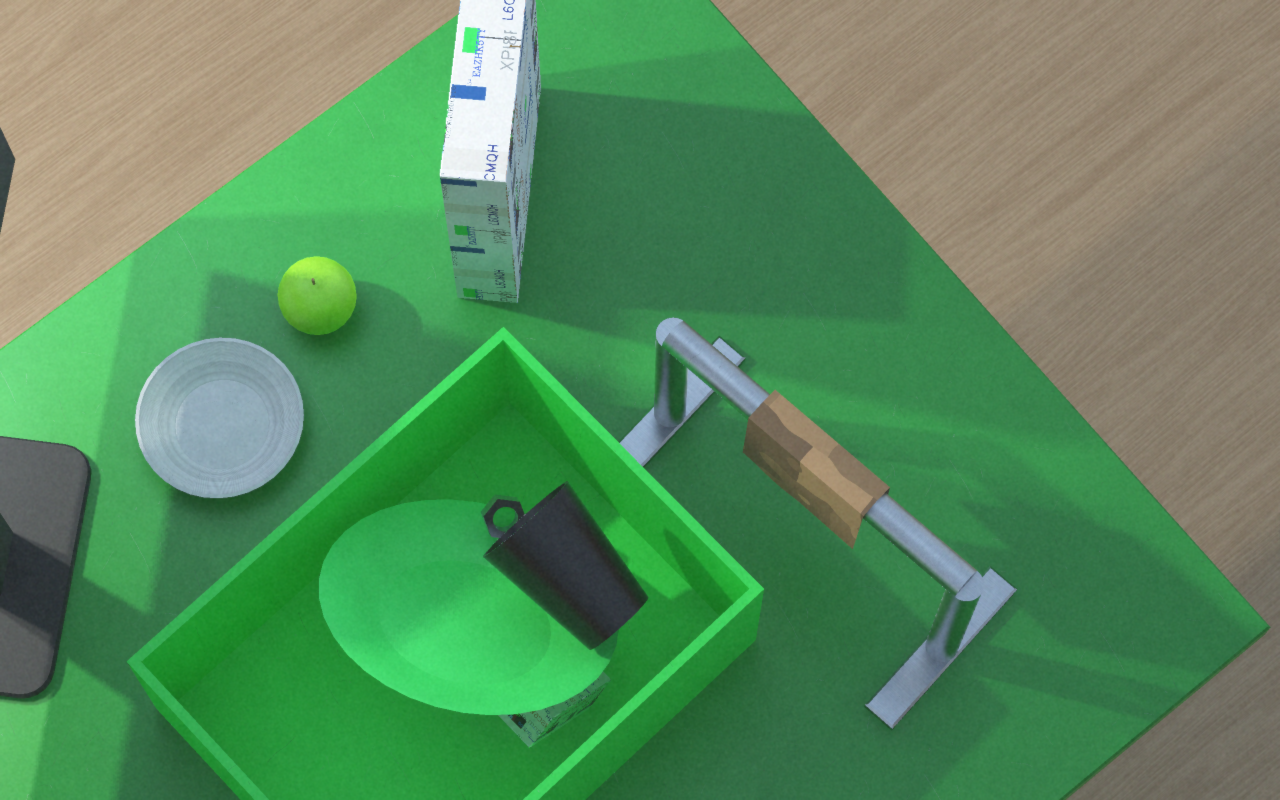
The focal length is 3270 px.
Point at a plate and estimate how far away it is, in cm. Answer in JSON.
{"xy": [219, 417], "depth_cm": 277.8}
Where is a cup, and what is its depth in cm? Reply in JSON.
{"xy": [569, 568], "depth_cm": 254.4}
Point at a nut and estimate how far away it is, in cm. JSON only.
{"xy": [496, 505], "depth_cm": 265.9}
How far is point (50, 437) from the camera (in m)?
2.78
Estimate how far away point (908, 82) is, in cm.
388.8
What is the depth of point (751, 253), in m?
2.83
